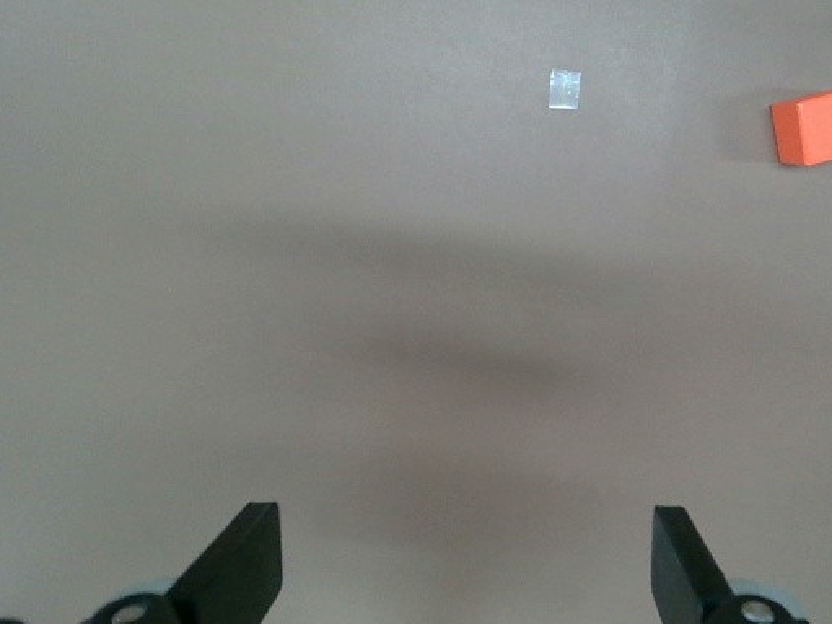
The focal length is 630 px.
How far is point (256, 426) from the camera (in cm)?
57.4
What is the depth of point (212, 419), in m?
0.572
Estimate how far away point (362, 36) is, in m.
0.502
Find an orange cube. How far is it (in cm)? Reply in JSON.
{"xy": [819, 127], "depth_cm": 48.1}
